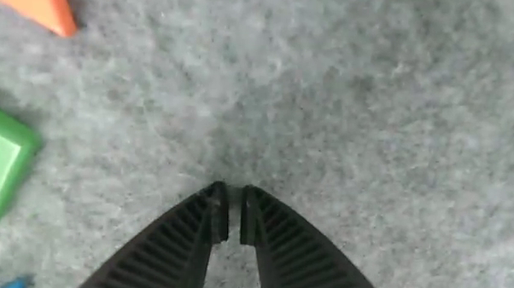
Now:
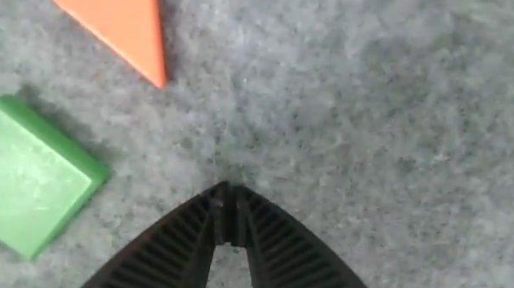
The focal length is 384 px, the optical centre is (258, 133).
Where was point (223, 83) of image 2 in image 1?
[138, 21]
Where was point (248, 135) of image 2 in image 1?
[178, 75]
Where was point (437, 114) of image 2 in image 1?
[388, 20]
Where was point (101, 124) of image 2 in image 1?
[22, 87]
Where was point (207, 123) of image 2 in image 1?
[130, 69]
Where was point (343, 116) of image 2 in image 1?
[280, 39]
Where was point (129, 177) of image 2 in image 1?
[65, 139]
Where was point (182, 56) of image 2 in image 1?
out of view
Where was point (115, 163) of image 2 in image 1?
[47, 125]
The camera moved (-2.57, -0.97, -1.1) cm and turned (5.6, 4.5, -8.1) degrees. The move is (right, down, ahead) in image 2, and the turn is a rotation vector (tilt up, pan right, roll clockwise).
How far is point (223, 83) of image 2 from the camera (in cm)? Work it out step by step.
Same point in image 1: (138, 21)
Lens distortion: small
Without the rotation = (138, 21) rotated by (-5.6, -4.5, 8.1) degrees = (122, 40)
Disparity in x = 122 − 223 = -101 px
Pixels from centre = 122 − 258 = -136 px
Depth = (focal length × move right − pixels from centre × move ahead) ÷ disparity = (384 × (-2.57) − (-136) × (-1.1)) ÷ (-101) = (-986.88 − 149.6) ÷ (-101) = -1136.48 ÷ (-101) = 11.3 cm
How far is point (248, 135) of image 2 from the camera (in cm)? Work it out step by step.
Same point in image 1: (178, 75)
Lens distortion: small
Without the rotation = (178, 75) rotated by (-5.6, -4.5, 8.1) degrees = (154, 99)
Disparity in x = 154 − 248 = -94 px
Pixels from centre = 154 − 258 = -104 px
Depth = (focal length × move right − pixels from centre × move ahead) ÷ disparity = (384 × (-2.57) − (-104) × (-1.1)) ÷ (-94) = (-986.88 − 114.4) ÷ (-94) = -1101.28 ÷ (-94) = 11.7 cm
